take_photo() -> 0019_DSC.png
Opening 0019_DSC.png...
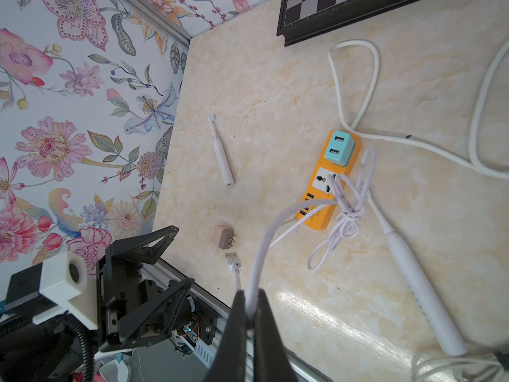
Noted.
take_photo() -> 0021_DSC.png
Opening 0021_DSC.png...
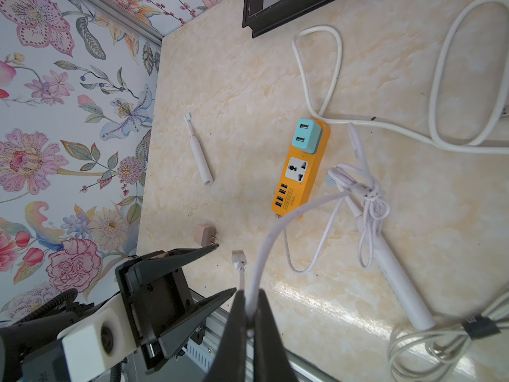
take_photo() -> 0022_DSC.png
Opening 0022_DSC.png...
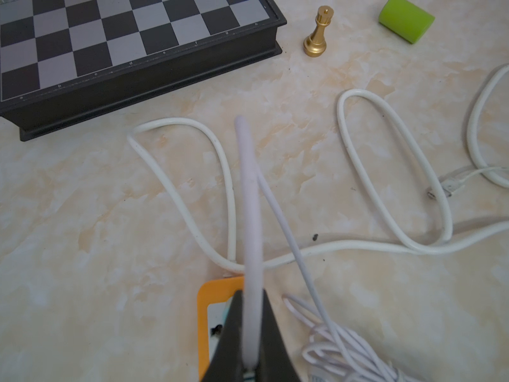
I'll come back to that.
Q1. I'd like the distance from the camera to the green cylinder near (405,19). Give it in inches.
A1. 10.6 inches

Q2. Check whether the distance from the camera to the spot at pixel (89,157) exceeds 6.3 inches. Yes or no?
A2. Yes

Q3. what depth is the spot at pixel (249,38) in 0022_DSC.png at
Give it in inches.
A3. 9.5 inches

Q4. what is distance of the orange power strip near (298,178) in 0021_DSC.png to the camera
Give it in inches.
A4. 14.0 inches

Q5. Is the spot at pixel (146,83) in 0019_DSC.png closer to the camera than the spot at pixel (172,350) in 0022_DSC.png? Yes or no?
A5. No

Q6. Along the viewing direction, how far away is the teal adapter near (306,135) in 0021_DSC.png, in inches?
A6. 12.0 inches

